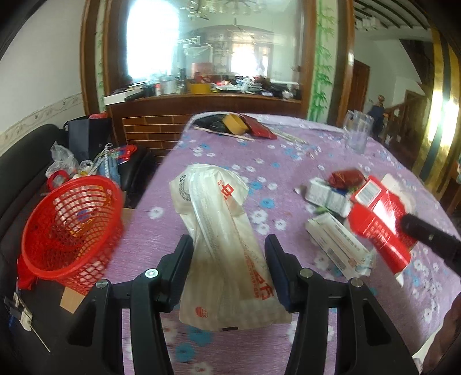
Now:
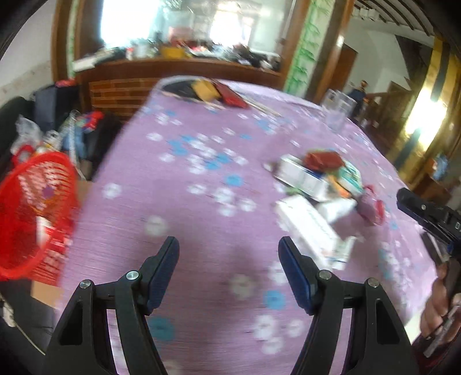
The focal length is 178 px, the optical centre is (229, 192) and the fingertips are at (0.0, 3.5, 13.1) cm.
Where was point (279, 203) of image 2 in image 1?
[309, 221]
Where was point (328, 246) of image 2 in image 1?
[355, 256]
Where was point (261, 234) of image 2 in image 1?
[293, 249]
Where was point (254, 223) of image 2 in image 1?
[287, 239]
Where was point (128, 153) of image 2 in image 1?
[167, 181]
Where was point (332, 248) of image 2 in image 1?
[360, 257]
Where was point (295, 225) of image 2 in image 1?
[324, 240]
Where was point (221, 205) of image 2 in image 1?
[257, 225]
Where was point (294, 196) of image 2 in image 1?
[322, 214]
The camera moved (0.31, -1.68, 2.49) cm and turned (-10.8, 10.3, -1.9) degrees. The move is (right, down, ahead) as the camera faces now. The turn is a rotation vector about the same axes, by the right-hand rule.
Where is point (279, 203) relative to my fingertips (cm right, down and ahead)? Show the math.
Same point in image 1: (309, 221)
Lens distortion: too large to triangulate
Depth by eye ≈ 22.5 cm
Right of the camera ≈ 6.6 cm
Down from the camera ≈ 1.4 cm
Offset = (right, down, depth) - fingertips = (6.6, 1.4, 22.5) - (0.0, 3.5, 13.1) = (6.6, -2.1, 9.4) cm
Between the fingers? no
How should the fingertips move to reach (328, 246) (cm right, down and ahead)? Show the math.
Same point in image 1: (355, 256)
Lens distortion: too large to triangulate
Depth by eye ≈ 19.2 cm
Right of the camera ≈ 12.5 cm
Down from the camera ≈ 6.8 cm
Offset = (right, down, depth) - fingertips = (12.5, 6.8, 19.2) - (0.0, 3.5, 13.1) = (12.5, 3.3, 6.1) cm
Between the fingers? no
